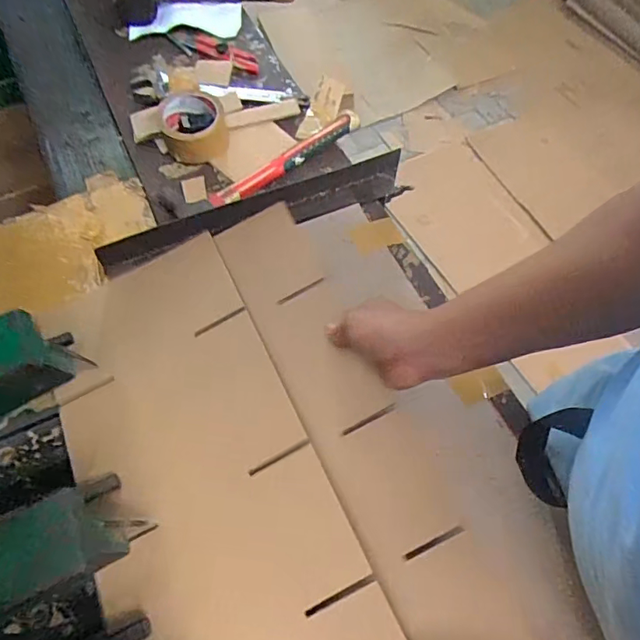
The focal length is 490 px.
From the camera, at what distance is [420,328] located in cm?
45.3

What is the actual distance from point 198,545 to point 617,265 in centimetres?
58.1

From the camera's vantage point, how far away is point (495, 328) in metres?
0.44

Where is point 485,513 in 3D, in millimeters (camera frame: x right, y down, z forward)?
(172, 201, 506)

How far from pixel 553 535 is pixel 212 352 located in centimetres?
47.9

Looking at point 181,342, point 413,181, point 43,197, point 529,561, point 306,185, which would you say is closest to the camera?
point 529,561

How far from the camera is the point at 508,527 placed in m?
0.50

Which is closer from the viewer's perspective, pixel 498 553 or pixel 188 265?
pixel 498 553

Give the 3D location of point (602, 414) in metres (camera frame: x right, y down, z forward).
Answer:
(0.230, 0.077, 0.396)

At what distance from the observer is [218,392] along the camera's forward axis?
707 mm

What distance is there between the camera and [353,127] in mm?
770

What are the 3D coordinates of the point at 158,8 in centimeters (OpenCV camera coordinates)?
(-30.4, -58.4, 91.3)

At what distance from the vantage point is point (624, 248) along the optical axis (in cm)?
40.4

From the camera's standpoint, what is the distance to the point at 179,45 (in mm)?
871

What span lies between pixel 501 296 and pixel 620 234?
10.6 cm

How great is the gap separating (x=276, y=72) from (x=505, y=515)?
0.78m

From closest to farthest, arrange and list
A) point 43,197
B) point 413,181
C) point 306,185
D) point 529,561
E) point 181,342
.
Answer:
point 529,561
point 306,185
point 181,342
point 43,197
point 413,181

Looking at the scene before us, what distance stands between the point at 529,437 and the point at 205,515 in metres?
0.43

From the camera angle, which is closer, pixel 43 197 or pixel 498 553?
pixel 498 553

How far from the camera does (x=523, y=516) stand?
0.51 meters

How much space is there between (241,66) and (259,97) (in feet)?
0.31

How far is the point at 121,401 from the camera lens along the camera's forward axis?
682 millimetres

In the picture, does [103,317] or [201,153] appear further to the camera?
[201,153]
